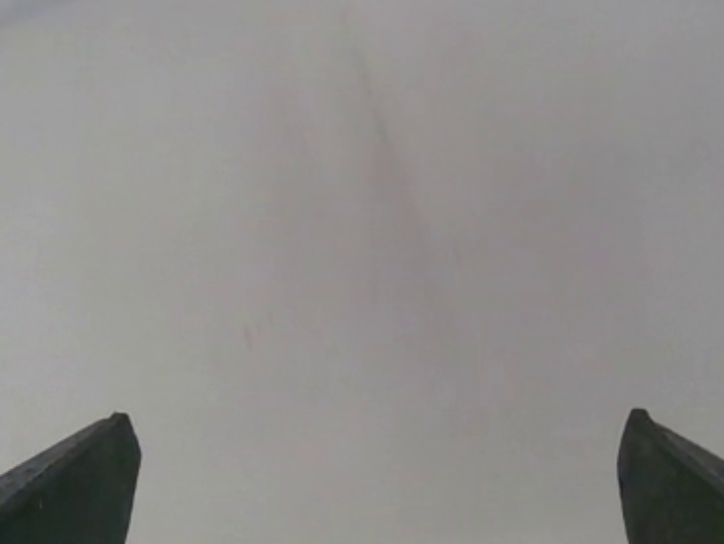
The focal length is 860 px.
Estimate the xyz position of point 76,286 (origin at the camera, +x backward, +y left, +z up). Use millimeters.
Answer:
(-398, 131, -7)

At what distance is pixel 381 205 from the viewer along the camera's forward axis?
0.382m

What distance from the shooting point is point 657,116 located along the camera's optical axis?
37.2 centimetres

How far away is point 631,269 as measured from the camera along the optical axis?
335 millimetres

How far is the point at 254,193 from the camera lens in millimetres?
403

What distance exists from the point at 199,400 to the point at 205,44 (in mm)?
209

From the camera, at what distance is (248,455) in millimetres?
331

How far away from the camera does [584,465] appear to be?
0.298 metres

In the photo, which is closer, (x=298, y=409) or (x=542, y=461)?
(x=542, y=461)

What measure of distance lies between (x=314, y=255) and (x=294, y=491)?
0.106 m

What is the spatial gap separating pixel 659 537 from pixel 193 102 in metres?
0.369

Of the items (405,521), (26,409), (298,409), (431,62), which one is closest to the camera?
(405,521)

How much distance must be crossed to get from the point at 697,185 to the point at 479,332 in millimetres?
109

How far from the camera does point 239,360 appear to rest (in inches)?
14.00

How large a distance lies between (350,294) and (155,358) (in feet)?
0.288

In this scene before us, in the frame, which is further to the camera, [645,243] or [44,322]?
[44,322]

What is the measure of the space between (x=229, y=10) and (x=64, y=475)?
15.75 inches

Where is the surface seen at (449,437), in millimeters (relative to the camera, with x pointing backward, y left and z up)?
(-315, -33, -62)

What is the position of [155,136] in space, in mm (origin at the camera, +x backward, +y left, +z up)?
(-439, 103, 67)

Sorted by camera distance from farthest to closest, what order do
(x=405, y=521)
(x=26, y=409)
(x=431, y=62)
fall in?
(x=431, y=62)
(x=26, y=409)
(x=405, y=521)

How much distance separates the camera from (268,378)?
34.7 centimetres

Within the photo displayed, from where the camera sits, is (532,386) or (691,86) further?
(691,86)

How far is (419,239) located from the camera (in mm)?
367
